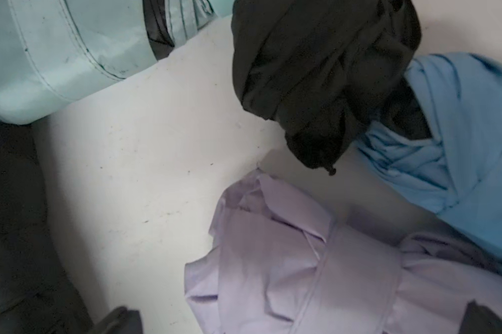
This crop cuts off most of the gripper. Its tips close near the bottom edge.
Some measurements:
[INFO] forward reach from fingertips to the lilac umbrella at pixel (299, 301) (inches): 1
